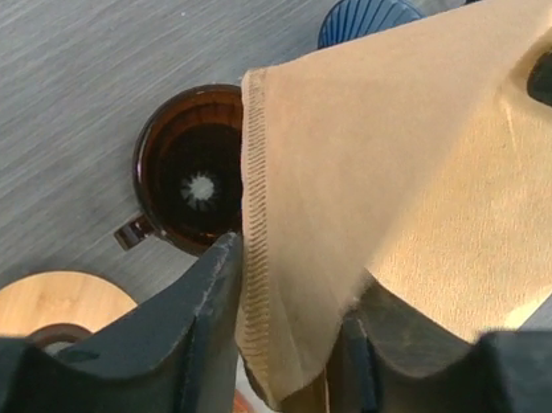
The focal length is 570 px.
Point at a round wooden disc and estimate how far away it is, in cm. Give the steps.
Position in the image: (45, 299)
Endpoints: (44, 273), (48, 325)
Apparent size = √((48 − 44)² + (325 − 273)²) = 52 px
Physical size ≈ 3.1 cm
Depth = focal length × physical size ÷ apparent size = 570 × 3.1 ÷ 52 = 34.0 cm
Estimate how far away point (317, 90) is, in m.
0.147
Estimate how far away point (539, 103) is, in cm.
15.5
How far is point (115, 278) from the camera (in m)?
0.391
